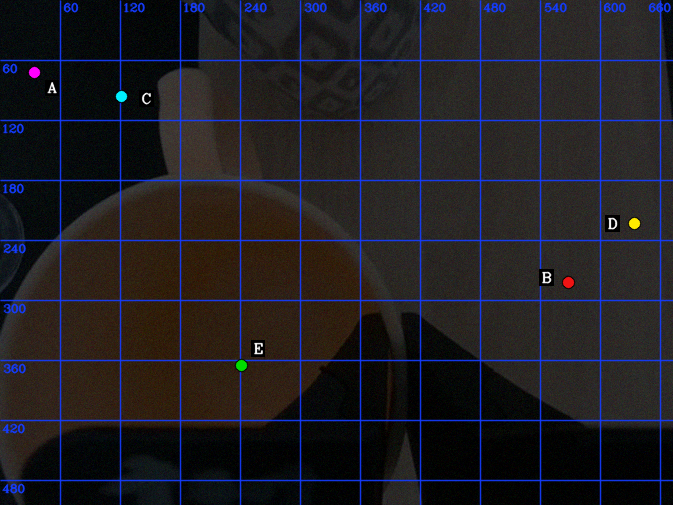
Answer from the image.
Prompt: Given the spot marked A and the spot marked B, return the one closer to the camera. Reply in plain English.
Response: It looks like the spot marked B is nearer.

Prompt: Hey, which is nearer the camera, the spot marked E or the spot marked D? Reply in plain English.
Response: the spot marked E

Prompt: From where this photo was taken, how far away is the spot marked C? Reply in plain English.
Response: 22.0 centimetres or so.

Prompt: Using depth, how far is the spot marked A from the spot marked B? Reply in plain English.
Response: About 25.7 centimetres.

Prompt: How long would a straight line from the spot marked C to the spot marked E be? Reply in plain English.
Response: 15.0 centimetres

